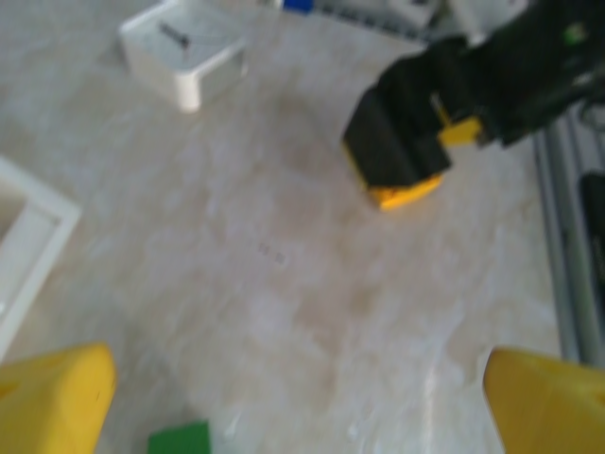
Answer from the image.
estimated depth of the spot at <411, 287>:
27.6 cm
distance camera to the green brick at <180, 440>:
19.1 cm
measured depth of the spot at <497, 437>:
23.2 cm
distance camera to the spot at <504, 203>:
33.2 cm
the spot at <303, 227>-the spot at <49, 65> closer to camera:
The spot at <303, 227>
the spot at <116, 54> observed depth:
35.1 cm
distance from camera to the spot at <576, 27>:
16.4 cm
